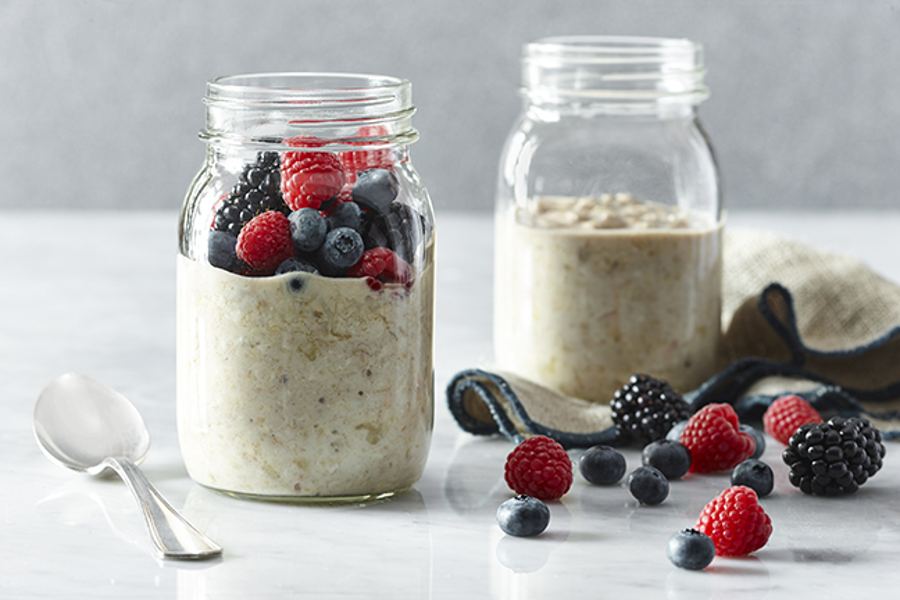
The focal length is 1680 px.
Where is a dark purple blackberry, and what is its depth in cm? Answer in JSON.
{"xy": [834, 456], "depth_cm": 51.0}
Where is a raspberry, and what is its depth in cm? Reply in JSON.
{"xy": [715, 439], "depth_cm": 52.8}
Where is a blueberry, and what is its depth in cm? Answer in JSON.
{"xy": [522, 517], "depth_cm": 47.2}
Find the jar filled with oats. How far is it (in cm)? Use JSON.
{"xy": [306, 290], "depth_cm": 47.6}
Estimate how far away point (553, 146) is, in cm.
61.4
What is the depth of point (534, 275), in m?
0.608
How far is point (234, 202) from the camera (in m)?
0.481
